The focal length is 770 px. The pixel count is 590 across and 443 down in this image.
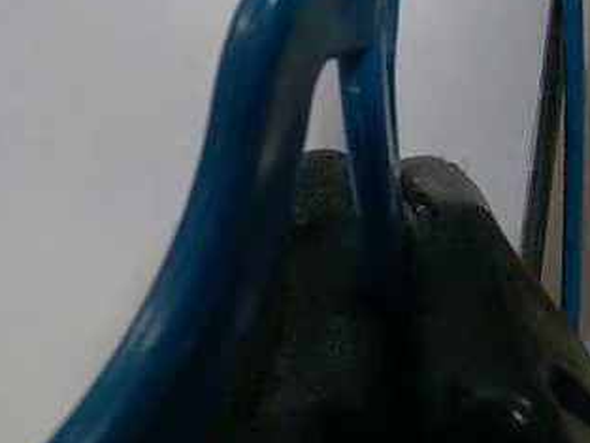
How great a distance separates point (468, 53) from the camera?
0.475 ft

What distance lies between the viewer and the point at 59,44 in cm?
19.1

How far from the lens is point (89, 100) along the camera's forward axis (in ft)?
0.614

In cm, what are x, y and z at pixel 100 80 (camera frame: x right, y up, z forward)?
(-4.8, 3.5, 18.6)

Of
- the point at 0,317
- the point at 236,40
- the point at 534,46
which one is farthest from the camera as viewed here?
the point at 0,317

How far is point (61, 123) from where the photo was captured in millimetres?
191

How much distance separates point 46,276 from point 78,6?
0.067 meters

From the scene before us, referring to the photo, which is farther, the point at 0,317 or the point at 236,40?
the point at 0,317

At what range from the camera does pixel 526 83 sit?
13.9 centimetres

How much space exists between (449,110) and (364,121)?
0.080 m

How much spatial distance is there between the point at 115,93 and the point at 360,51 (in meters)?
0.127

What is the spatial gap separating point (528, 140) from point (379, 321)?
0.265 feet

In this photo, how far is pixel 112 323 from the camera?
17.9cm

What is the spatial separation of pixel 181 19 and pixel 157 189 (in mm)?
40

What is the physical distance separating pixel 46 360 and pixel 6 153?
2.10 inches

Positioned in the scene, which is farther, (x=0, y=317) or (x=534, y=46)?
(x=0, y=317)

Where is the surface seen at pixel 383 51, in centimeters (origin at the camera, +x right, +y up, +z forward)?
(0.8, 1.6, 7.1)

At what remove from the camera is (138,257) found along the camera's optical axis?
177 millimetres

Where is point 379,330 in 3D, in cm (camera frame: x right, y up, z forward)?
(0.7, -0.9, 6.7)

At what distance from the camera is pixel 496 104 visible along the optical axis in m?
0.141

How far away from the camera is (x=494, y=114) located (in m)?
0.141

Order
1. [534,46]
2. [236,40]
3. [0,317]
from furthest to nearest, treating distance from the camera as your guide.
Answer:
1. [0,317]
2. [534,46]
3. [236,40]
